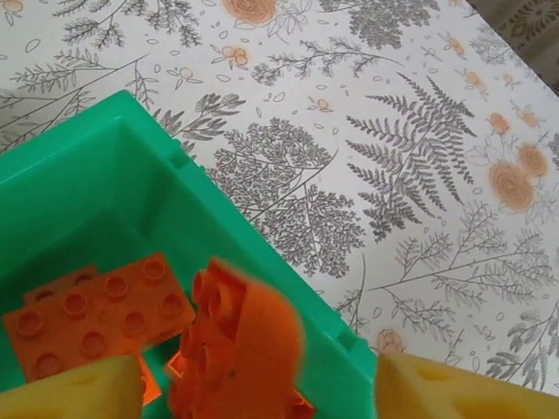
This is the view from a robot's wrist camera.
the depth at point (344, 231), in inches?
Approximately 10.8 inches
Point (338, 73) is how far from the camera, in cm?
Approximately 32.6 centimetres
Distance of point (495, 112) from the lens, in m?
Approximately 0.377 metres
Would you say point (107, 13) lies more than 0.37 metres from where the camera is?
No
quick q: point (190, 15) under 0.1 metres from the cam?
No
